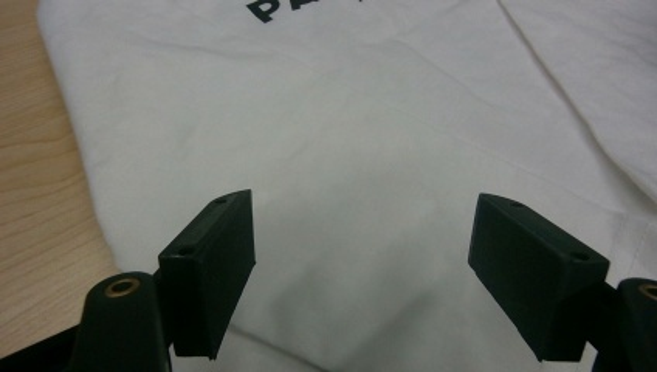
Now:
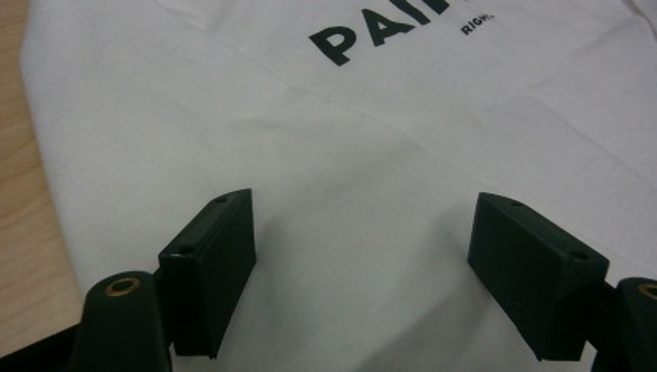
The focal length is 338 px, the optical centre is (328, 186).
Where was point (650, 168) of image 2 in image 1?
[553, 129]
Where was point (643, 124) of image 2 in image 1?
[551, 98]
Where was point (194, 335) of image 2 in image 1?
on the gripper
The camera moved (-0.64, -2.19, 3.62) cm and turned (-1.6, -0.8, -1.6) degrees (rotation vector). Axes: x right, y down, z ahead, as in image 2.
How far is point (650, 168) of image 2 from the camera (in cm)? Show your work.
Same point in image 1: (553, 129)
Lens distortion: small
Corrected for the turn = (553, 129) rotated by (1.6, 0.8, 1.6) degrees = (563, 125)
Parallax in x = 563 - 650 = -87 px
Pixels from centre = 563 - 328 = 235 px
Depth = (focal length × move right - pixels from centre × move ahead) / parallax = (338 × (-0.64) - 235 × 3.62) / (-87) = (-216.32 - 850.7) / (-87) = -1067.02 / (-87) = 12.3 cm
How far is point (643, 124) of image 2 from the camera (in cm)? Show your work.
Same point in image 1: (551, 98)
Lens distortion: small
Corrected for the turn = (551, 98) rotated by (1.6, 0.8, 1.6) degrees = (562, 93)
Parallax in x = 562 - 643 = -81 px
Pixels from centre = 562 - 328 = 234 px
Depth = (focal length × move right - pixels from centre × move ahead) / parallax = (338 × (-0.64) - 234 × 3.62) / (-81) = (-216.32 - 847.08) / (-81) = -1063.4 / (-81) = 13.1 cm
